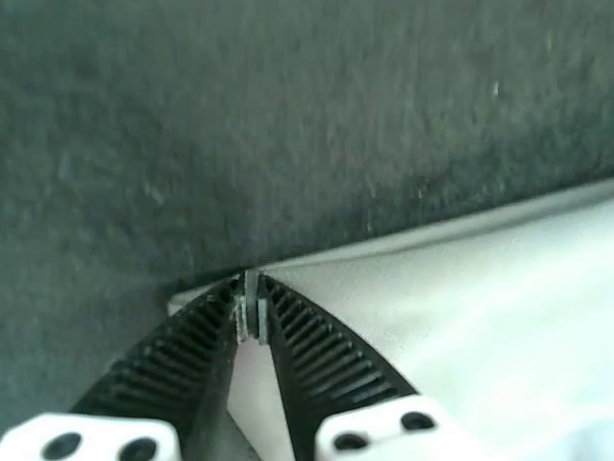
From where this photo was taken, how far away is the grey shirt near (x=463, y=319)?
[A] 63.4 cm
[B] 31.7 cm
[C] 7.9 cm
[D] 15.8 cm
[D] 15.8 cm
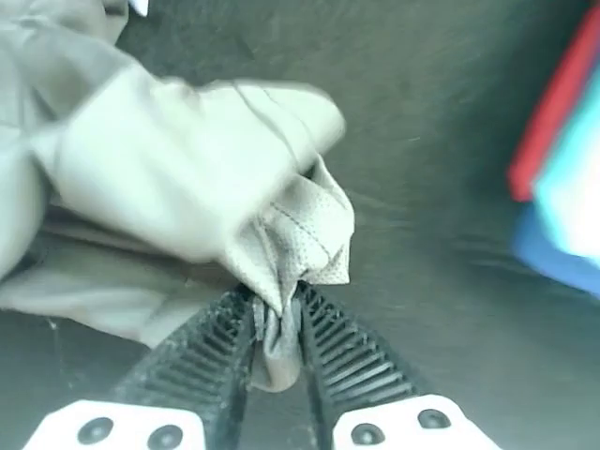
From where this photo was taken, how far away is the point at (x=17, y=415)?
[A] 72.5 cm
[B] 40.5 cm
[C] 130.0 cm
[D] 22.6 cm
[D] 22.6 cm
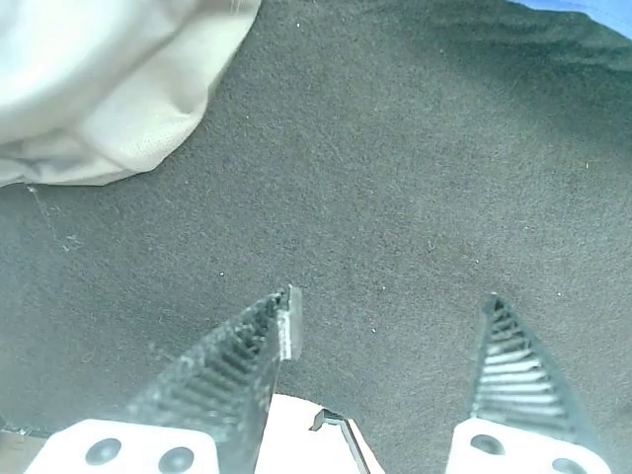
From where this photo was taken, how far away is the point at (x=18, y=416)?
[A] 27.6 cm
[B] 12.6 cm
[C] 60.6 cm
[A] 27.6 cm
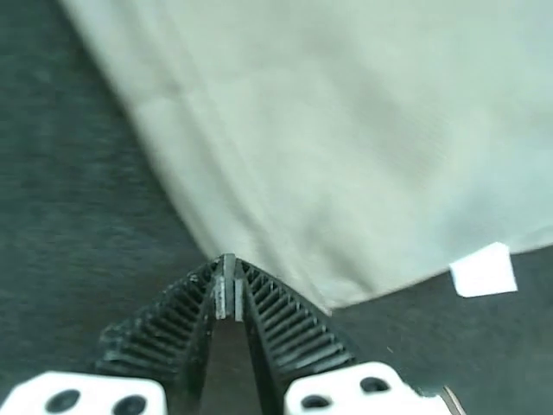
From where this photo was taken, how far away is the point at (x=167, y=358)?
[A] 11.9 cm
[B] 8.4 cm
[B] 8.4 cm
